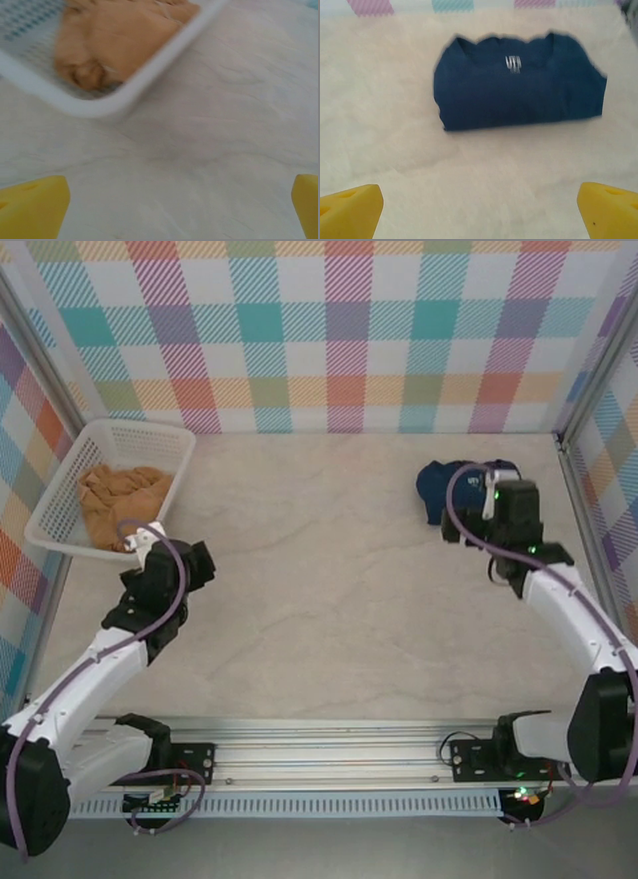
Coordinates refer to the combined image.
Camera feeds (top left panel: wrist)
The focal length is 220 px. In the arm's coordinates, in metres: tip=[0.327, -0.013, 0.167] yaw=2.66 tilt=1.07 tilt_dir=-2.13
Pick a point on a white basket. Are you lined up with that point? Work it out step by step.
White basket: at (187, 35)
Spot straight below the gripper: (159, 226)
Offset right in the image ≈ 0.014 m
Offset up in the image ≈ 0.146 m
Image right, in the arm's axes = (cos(yaw), sin(yaw)) = (cos(2.66), sin(2.66)) = (-0.886, 0.463)
Image up, in the arm's axes = (-sin(yaw), cos(yaw)) = (-0.463, -0.886)
Move = offset right · image right + offset up · image up = 0.014 · (-0.886, 0.463) + 0.146 · (-0.463, -0.886) = (-0.080, -0.123) m
Target = tip + move = (0.327, -0.013) + (-0.080, -0.123) = (0.247, -0.136) m
Length of the move = √((-0.080)² + (-0.123)²) = 0.147 m
Lined up (within 0.02 m)? 0.147 ≥ 0.02, so no
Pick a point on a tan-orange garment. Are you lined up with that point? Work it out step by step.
Tan-orange garment: at (125, 34)
Spot straight below the gripper: (159, 226)
Offset right in the image ≈ -0.048 m
Offset up in the image ≈ 0.169 m
Image right, in the arm's axes = (cos(yaw), sin(yaw)) = (cos(2.66), sin(2.66)) = (-0.886, 0.463)
Image up, in the arm's axes = (-sin(yaw), cos(yaw)) = (-0.463, -0.886)
Move = offset right · image right + offset up · image up = -0.048 · (-0.886, 0.463) + 0.169 · (-0.463, -0.886) = (-0.036, -0.172) m
Target = tip + move = (0.327, -0.013) + (-0.036, -0.172) = (0.291, -0.185) m
Length of the move = √((-0.036)² + (-0.172)²) = 0.176 m
Lined up (within 0.02 m)? 0.176 ≥ 0.02, so no
